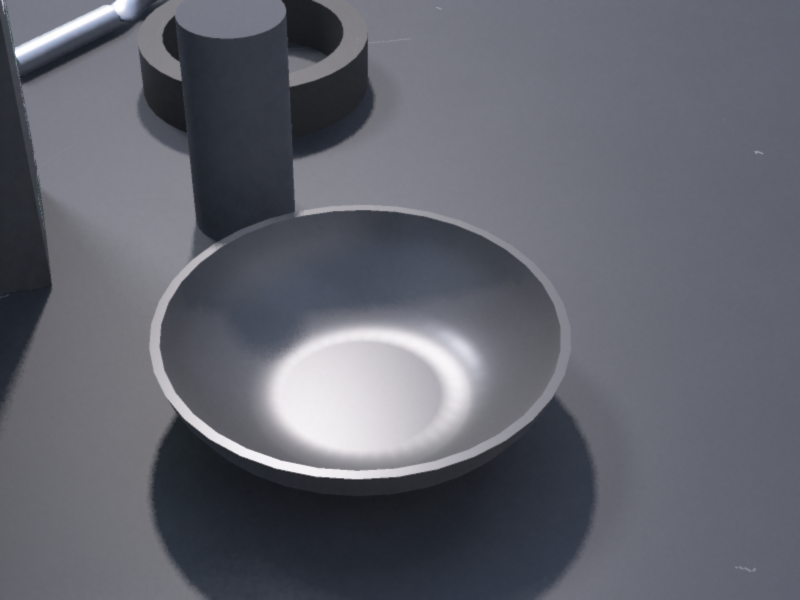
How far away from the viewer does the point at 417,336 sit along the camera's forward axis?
1.478 feet

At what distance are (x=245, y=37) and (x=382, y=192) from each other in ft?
0.331

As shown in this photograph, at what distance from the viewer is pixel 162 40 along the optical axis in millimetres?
564

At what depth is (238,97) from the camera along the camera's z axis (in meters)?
0.456

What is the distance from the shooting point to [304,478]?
36.5 centimetres

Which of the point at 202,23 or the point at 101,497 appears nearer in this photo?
the point at 101,497

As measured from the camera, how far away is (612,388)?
438mm

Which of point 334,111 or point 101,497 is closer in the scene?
point 101,497

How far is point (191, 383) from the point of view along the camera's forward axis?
41.3 centimetres

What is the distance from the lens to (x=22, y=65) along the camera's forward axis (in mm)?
580

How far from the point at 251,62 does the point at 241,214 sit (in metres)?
0.061

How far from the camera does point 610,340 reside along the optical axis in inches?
17.96

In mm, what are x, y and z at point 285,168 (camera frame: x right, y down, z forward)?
(-41, -47, 486)

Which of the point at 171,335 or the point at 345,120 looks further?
the point at 345,120

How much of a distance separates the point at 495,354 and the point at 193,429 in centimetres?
10.6

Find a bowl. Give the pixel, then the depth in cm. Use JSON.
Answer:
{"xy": [360, 348], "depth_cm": 44.5}

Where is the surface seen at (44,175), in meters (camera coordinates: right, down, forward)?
(-0.138, -0.048, 0.529)

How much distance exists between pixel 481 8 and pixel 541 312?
10.14 inches
